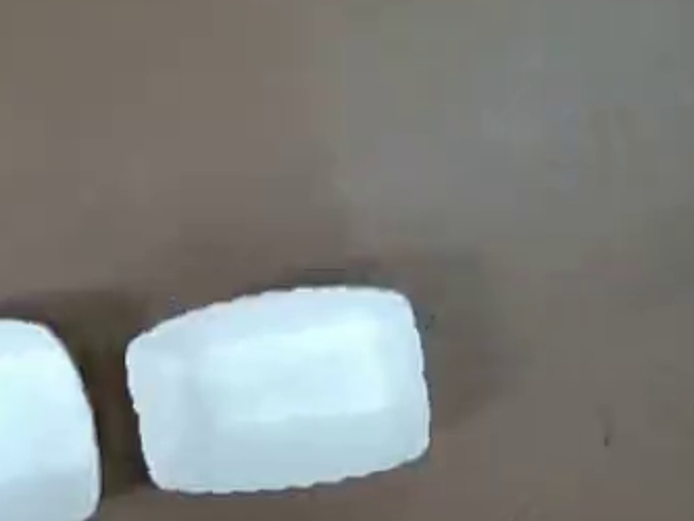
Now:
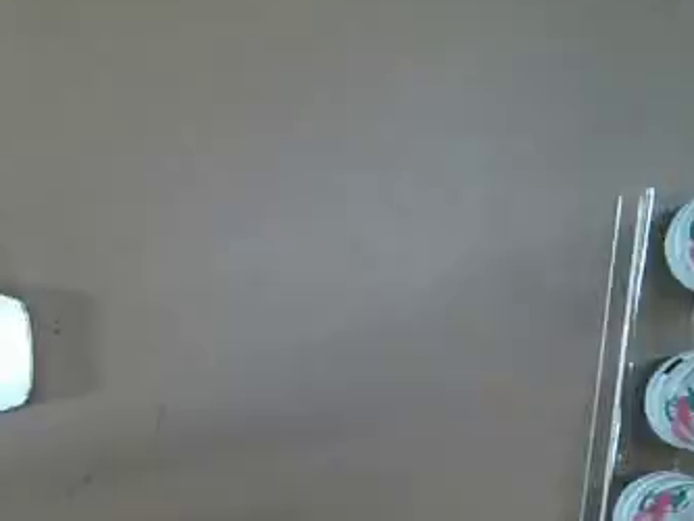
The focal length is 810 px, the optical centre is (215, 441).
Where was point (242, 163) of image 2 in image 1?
out of view
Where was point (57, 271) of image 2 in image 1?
[425, 229]
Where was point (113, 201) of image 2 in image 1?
[511, 95]
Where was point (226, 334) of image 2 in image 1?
out of view
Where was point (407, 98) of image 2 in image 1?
out of view
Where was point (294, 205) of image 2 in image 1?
out of view
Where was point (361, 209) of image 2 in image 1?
out of view
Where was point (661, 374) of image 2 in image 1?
out of view
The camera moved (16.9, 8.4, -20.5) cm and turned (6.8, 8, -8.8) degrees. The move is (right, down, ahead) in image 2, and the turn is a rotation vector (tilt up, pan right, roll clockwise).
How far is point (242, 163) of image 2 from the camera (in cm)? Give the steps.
Match in image 1: out of view, so can't triangulate
Estimated depth ≈ 57.3 cm
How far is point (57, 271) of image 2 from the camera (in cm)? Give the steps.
Match in image 1: (425, 229)
Lens distortion: small
With the camera's turn undone = (425, 229) rotated by (-6.8, -8, 8.8) degrees = (326, 357)
Disparity in x = 326 - 57 = 269 px
Pixels from centre = 326 - 215 = 111 px
Depth = (focal length * move right - pixels from centre * move ahead) / disparity = (810 * 16.9 - 111 * (-20.5)) / 269 = (13689 - (-2275.5)) / 269 = 15964.5 / 269 = 59.3 cm
